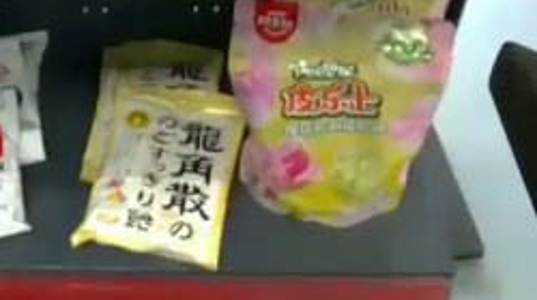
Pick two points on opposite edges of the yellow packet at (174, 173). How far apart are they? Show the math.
Real size ≈ 12.0 cm
Edges: (103, 161), (230, 184)
Apparent size = sqrt((230 - 103)^2 + (184 - 161)^2) = 129 px
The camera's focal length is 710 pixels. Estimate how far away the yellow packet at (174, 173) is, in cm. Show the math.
Distance = focal length * real size / apparent size = 710 * 12.0 / 129 = 66.0 cm
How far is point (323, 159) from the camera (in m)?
0.597
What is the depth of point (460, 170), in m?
1.279
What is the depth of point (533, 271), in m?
1.152
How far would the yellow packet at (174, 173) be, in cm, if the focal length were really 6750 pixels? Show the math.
Distance = focal length * real size / apparent size = 6750 * 12.0 / 129 = 627.9 cm
